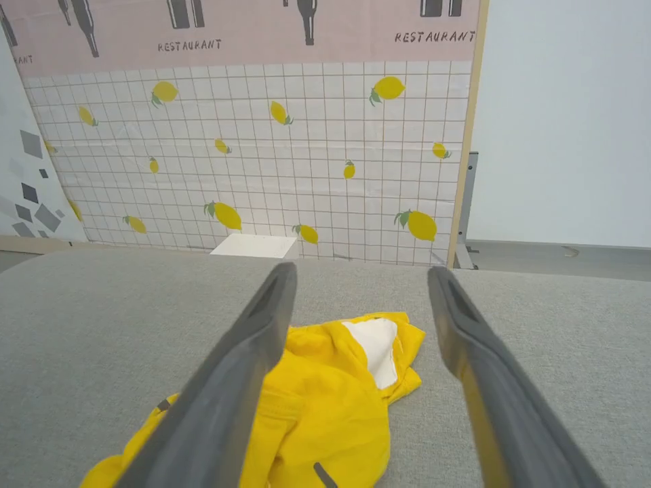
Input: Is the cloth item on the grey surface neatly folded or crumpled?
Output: Crumpled
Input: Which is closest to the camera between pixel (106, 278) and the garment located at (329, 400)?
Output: The garment located at (329, 400)
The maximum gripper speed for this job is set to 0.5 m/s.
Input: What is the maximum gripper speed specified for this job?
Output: The maximum gripper speed is 0.5 m/s.
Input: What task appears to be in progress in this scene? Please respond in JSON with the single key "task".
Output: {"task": "handling a piece of yellow fabric"}
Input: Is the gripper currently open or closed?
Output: Open
